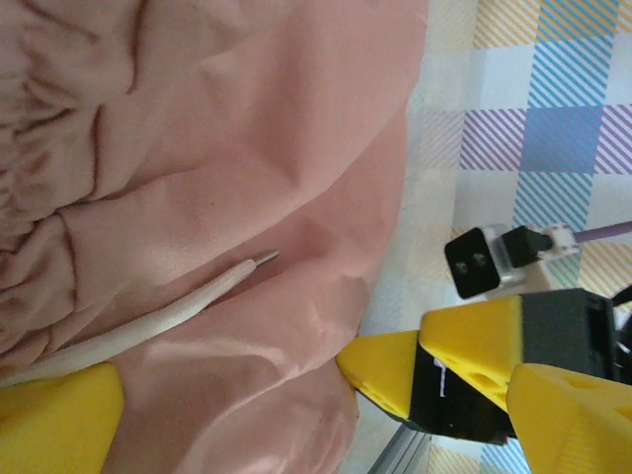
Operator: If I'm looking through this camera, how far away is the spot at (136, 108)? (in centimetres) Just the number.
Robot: 9
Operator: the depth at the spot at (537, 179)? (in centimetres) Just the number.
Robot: 54
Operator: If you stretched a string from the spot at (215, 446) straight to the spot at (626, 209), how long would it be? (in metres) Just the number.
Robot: 0.58
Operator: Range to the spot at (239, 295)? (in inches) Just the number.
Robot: 5
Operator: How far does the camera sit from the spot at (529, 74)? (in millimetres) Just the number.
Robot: 537
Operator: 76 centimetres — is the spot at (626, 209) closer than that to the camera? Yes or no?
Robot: Yes
